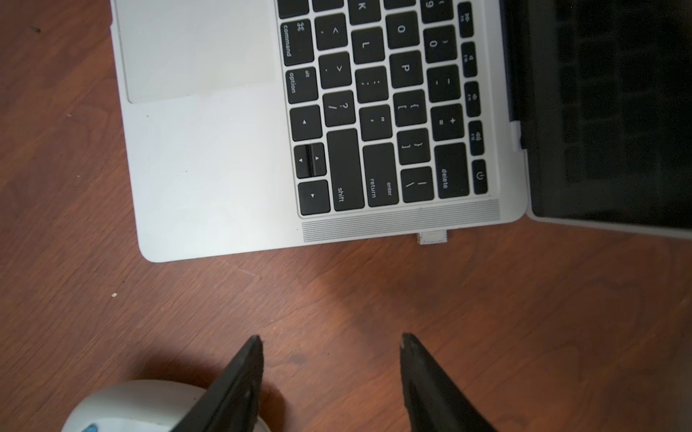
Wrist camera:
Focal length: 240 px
Give me the fingertip distance to the silver-grey laptop. I need it in cm. A rough figure will do. Leave out the unit.
12
How should the jaws travel relative to themselves to get to the wireless mouse receiver? I need it in cm. A rough figure will do. Leave out the unit. Positive means right and up and forward.
(5, 1, 6)
Find the gripper-frame vertical offset from the pointing axis to the white oval mouse. I need it in cm. A rough figure will do. Leave out the unit. Use signs: + is up.
-5
Which way is the white oval mouse, left or right of the gripper jaws?
left
